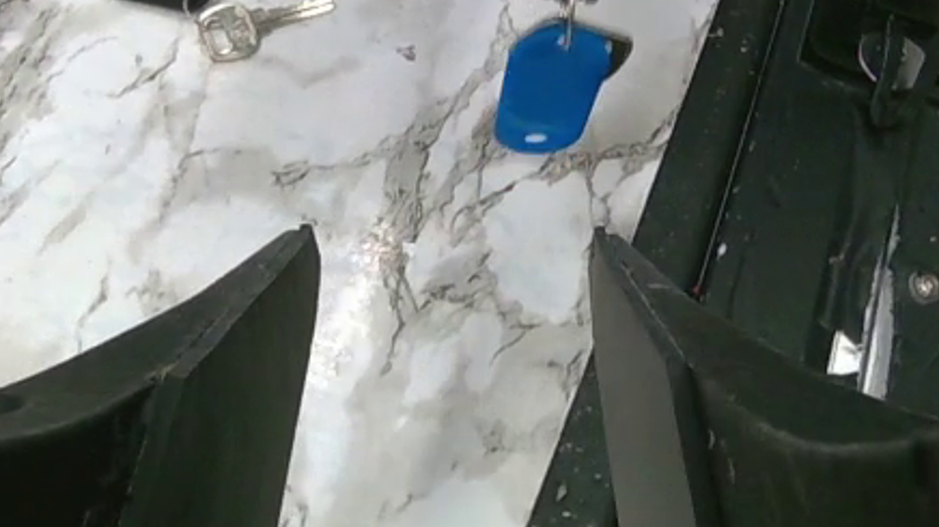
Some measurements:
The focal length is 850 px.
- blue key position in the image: [554, 87]
